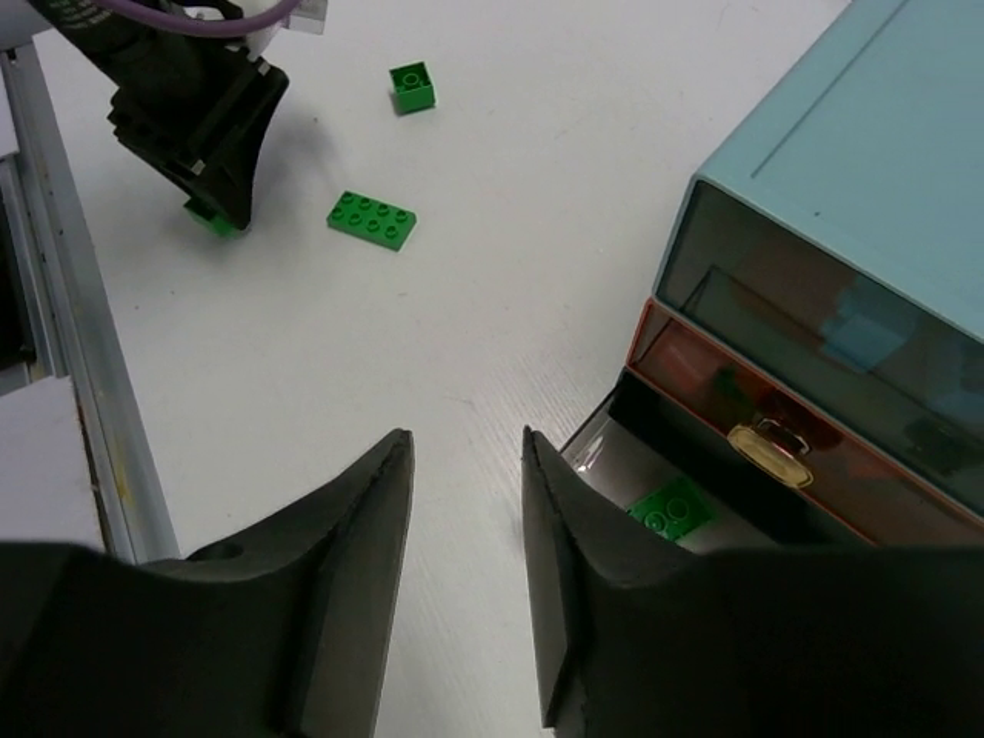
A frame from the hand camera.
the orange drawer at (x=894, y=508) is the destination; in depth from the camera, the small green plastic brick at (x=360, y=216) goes closer
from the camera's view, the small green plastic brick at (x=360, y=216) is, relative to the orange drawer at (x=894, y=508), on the left.
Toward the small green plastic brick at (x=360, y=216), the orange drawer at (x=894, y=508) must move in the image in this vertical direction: up.
